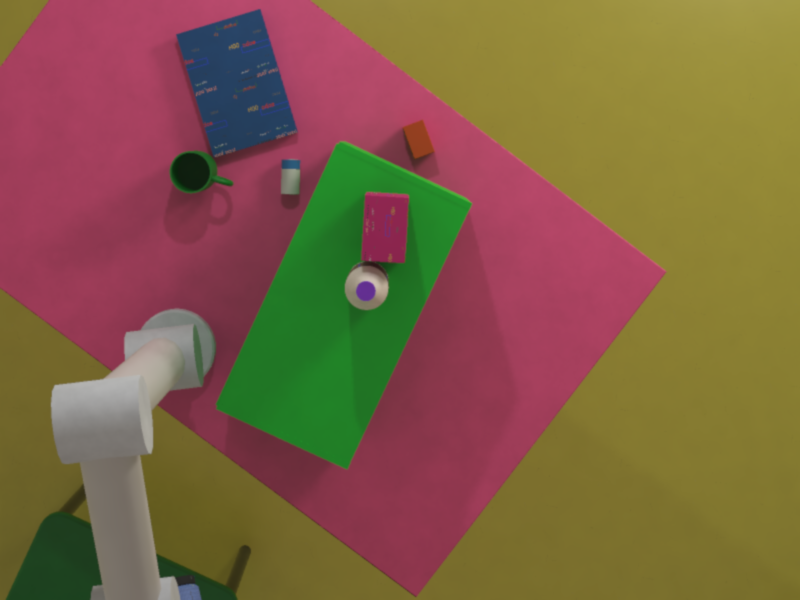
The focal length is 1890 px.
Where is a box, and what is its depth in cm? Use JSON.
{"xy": [385, 227], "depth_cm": 289.9}
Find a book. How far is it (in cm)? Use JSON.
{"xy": [237, 83], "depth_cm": 333.5}
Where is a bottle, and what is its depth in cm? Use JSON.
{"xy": [367, 285], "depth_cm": 287.5}
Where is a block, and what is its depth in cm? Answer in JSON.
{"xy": [418, 139], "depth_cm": 331.7}
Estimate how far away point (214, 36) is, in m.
3.328
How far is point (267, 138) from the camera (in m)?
3.343
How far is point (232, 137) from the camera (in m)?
3.343
